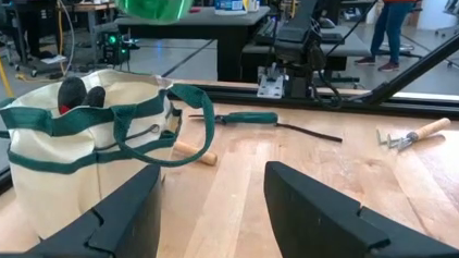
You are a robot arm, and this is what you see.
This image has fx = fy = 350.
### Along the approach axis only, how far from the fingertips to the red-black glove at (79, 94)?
Estimated 0.26 m.

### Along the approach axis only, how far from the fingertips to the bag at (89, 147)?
Estimated 0.19 m.

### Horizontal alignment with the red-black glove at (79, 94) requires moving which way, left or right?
I'd say left.

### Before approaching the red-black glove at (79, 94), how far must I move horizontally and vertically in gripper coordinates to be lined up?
You'd move 0.12 m left and 0.05 m down.

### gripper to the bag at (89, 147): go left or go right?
Should be left.

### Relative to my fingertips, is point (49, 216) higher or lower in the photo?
In the photo, point (49, 216) appears lower than the fingertips.

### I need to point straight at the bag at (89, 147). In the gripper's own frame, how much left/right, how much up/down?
It's 0.09 m left and 0.08 m down in the gripper's frame.

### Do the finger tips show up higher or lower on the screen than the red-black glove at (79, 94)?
In the picture, the finger tips appear lower than the red-black glove at (79, 94).

